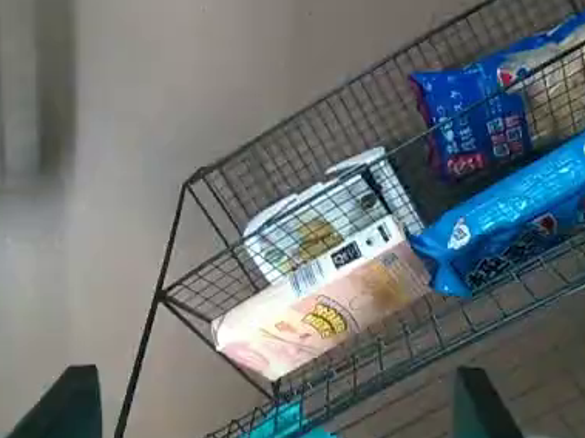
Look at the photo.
(1) How far away does the dark blue bag at (x=519, y=107) sit from the point where this was shot, in cm? No need to be exact.
Solution: 50 cm.
(2) which of the long light-blue bag at (x=582, y=185) and the spot at pixel (x=354, y=111) does the camera see from farther away
Solution: That would be the spot at pixel (x=354, y=111).
(3) which is nearer, the barcode at (x=304, y=278) or the spot at pixel (x=505, y=400)
Solution: That's the barcode at (x=304, y=278).
(4) how much deeper in the frame is the spot at pixel (x=57, y=212) than the spot at pixel (x=366, y=22)
Use cm. No need to be exact.
Solution: About 9 cm.
(5) If I'm looking through this camera, how far away is the spot at pixel (x=30, y=363), in cm? No need to be exact.
Solution: That's 69 cm.
(6) How far is the barcode at (x=304, y=278) from the long light-blue bag at (x=582, y=185), in cm? No need to be exact.
Solution: I get 19 cm.
